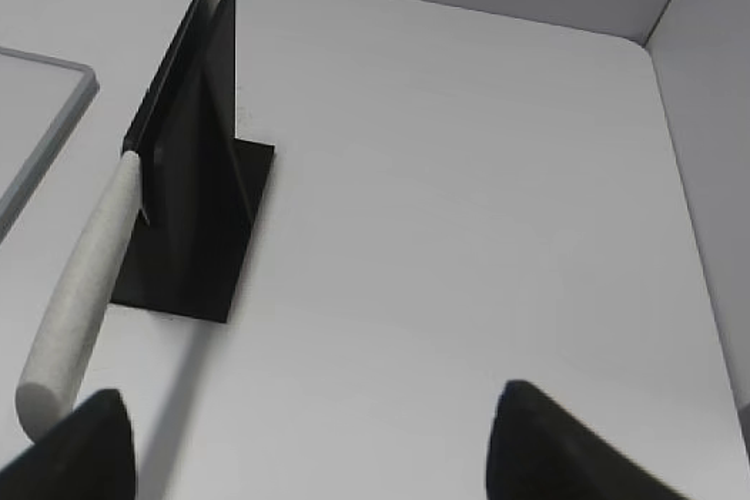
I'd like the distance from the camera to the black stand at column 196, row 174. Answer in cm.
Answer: 40.0 centimeters
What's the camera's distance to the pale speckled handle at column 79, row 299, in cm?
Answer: 27.4 centimeters
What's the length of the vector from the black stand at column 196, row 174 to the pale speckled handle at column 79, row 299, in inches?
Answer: 5.8 inches
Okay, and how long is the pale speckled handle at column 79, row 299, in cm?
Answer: 13.4 centimeters
